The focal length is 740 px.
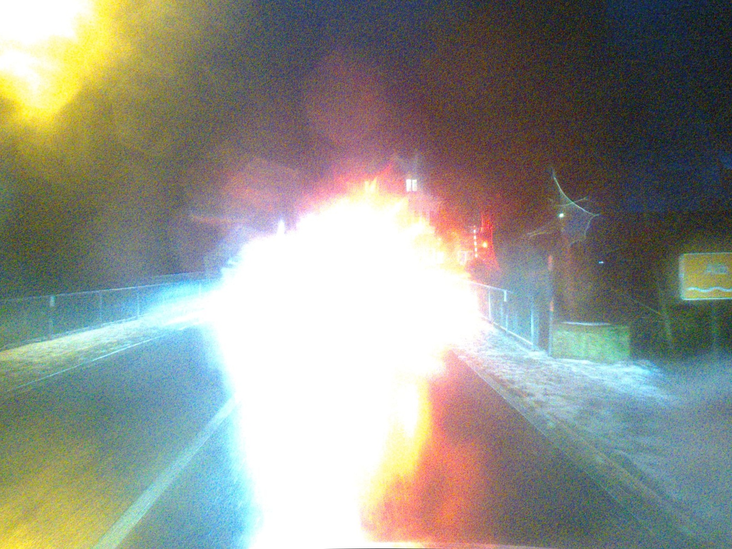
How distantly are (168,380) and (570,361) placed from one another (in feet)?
20.0

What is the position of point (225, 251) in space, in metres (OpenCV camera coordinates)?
(-14.11, -2.18, 74.85)

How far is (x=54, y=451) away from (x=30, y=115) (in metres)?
19.7

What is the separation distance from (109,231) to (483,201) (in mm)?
16949

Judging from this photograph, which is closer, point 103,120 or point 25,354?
point 25,354

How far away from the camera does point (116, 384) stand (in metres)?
10.0

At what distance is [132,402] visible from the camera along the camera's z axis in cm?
869

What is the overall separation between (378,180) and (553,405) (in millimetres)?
66254

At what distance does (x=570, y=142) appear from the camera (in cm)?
3201

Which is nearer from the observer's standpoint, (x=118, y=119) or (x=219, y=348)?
(x=219, y=348)

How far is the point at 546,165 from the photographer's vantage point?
106 ft

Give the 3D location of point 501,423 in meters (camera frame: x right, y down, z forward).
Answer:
(1.35, 1.41, 7.35)

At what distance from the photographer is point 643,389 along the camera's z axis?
345 inches

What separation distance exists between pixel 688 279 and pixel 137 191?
130ft

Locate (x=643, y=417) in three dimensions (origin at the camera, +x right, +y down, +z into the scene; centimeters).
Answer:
(274, 135, 725)

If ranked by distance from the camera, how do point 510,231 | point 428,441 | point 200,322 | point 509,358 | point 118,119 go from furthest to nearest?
point 510,231 → point 118,119 → point 200,322 → point 509,358 → point 428,441

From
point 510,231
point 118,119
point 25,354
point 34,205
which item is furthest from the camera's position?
point 510,231

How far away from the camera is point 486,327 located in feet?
57.2

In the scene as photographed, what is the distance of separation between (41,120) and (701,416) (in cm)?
2225

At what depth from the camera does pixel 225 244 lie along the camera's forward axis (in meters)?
74.9

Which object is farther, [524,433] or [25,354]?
[25,354]

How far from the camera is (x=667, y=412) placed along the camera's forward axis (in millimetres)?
7454

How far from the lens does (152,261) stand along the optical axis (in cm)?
4654
